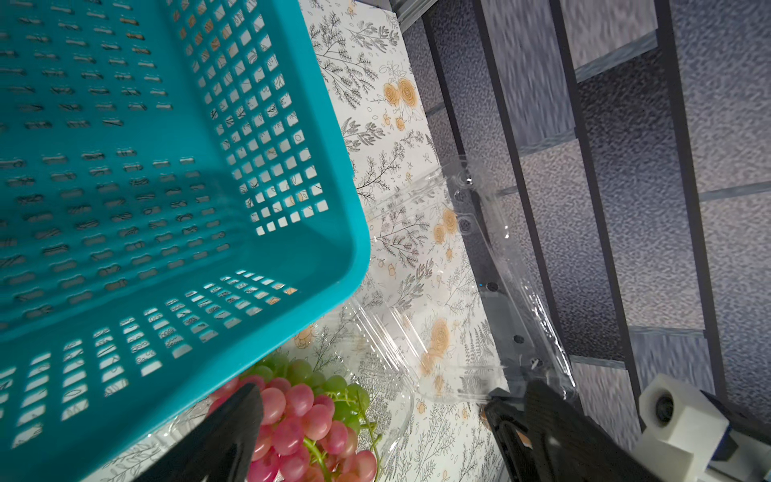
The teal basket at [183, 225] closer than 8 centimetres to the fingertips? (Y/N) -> N
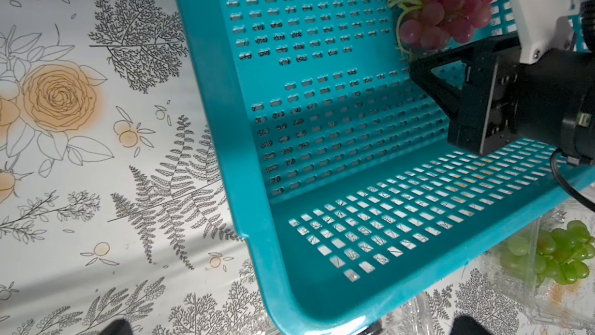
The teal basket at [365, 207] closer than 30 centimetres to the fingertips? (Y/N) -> Y
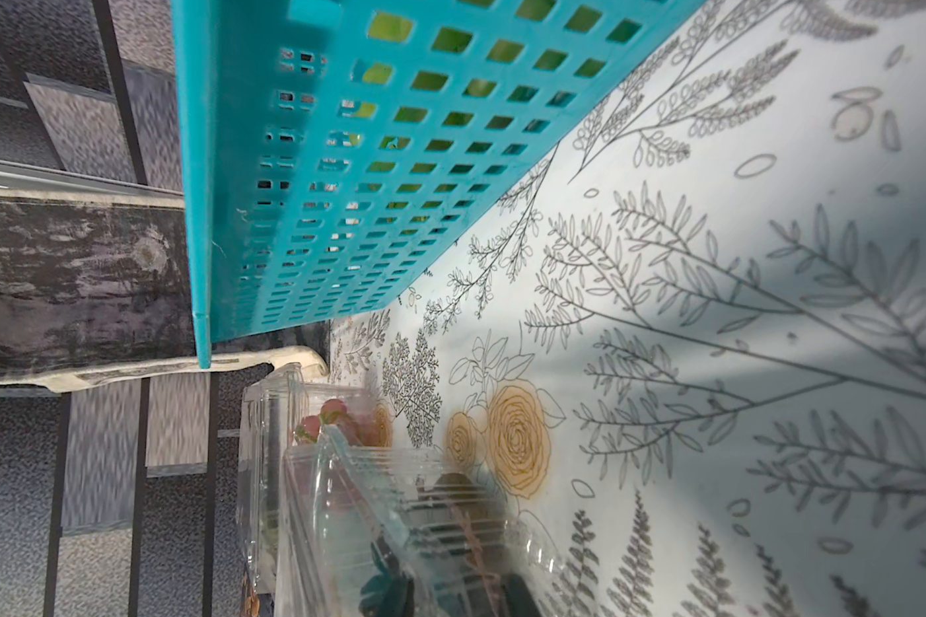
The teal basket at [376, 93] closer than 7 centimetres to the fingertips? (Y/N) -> N
